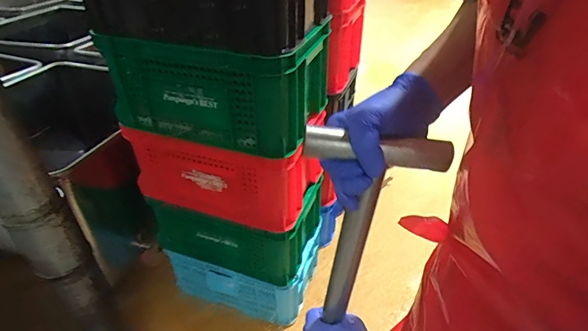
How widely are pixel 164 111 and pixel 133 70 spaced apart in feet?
0.391

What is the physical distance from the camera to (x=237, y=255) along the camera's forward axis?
47.70 inches

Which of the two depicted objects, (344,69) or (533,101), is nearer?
(533,101)

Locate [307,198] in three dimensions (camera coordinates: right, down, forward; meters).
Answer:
(0.040, 0.102, 1.139)

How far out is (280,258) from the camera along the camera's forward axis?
1.114 metres

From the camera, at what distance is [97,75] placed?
158.3cm

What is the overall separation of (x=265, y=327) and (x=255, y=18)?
1079mm

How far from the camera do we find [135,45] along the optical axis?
0.817m

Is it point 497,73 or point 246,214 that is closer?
point 497,73

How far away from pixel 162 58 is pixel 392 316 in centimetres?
118.3

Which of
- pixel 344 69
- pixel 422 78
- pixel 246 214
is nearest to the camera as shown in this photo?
pixel 422 78

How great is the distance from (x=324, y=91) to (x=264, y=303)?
0.778 meters

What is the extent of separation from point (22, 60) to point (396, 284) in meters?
1.965

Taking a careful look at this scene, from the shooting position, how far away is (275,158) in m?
0.876

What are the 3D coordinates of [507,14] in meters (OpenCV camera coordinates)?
(0.118, -0.084, 0.203)

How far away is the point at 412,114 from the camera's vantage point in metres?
0.378

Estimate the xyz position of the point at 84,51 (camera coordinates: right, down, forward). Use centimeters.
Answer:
(-94.9, -51.6, 165.9)

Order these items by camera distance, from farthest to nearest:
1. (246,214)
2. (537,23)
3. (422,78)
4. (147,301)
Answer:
1. (147,301)
2. (246,214)
3. (422,78)
4. (537,23)

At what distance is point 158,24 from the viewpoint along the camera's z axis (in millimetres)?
768

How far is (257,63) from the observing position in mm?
733

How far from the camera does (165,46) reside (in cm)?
81.5

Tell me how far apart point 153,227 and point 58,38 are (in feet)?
5.954

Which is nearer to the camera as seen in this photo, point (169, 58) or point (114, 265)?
point (169, 58)
